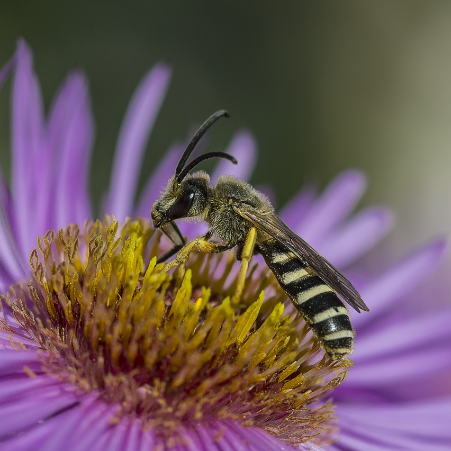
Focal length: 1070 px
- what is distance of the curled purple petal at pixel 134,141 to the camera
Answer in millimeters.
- In this image, the depth of the curled purple petal at pixel 134,141 is roughly 53 mm.
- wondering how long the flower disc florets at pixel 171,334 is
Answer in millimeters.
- The span of the flower disc florets at pixel 171,334 along its longest direction is 13 mm.
